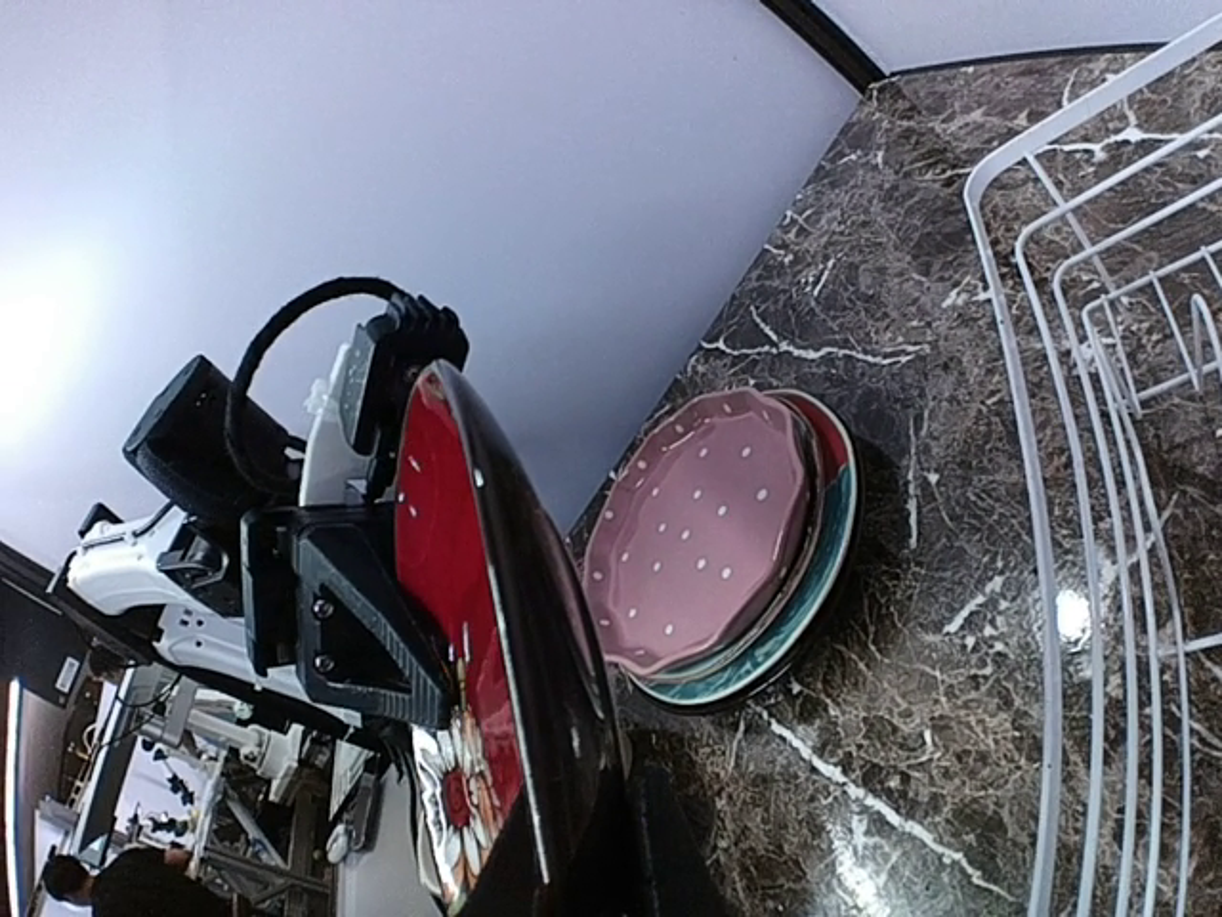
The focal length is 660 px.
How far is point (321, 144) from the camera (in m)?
0.53
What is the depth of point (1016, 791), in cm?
20.6
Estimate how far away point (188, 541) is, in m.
0.32
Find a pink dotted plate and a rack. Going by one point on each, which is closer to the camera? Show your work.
Pink dotted plate: pixel (697, 533), depth ≈ 40.6 cm
Rack: pixel (1138, 339), depth ≈ 23.9 cm
Comparison: 23.9 < 40.6
Closer to the camera: rack
